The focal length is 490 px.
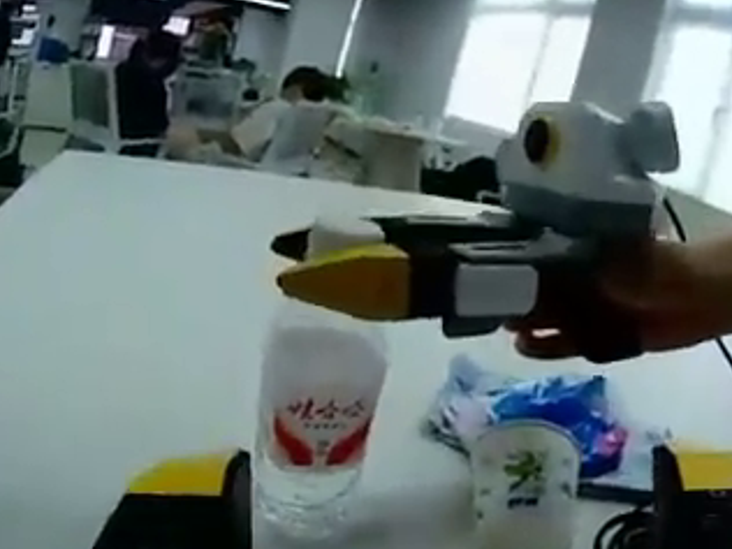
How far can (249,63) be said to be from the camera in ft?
18.36

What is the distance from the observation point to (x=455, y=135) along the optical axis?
14.386 feet

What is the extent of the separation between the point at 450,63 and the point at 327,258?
502.2 centimetres

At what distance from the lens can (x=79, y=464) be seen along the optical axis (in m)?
0.25

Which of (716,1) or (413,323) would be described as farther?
(716,1)

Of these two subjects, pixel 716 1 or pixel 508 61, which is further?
pixel 508 61

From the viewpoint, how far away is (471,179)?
277.6 centimetres

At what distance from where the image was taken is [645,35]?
2508mm

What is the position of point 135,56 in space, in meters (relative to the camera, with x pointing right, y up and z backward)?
(-1.163, 1.024, -2.037)

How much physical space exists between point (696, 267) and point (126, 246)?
0.58 meters

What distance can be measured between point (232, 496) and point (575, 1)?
13.531 feet

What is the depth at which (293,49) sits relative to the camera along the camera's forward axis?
17.824ft

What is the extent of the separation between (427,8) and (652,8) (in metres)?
3.21

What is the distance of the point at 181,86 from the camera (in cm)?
285.0

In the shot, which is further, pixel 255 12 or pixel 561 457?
pixel 255 12

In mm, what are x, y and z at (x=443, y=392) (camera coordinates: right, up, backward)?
(63, -98, -395)

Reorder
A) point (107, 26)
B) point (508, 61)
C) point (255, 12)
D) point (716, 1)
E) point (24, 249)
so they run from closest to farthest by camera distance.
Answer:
point (24, 249)
point (716, 1)
point (107, 26)
point (508, 61)
point (255, 12)

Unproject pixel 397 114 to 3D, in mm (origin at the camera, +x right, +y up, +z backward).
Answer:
(337, 1848, -5474)

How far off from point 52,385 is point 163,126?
7.228 feet

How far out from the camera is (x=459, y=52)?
4.51 m

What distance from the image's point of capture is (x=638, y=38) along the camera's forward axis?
256.5cm

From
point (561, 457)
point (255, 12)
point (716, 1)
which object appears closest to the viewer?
point (561, 457)

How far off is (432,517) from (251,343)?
0.23 meters
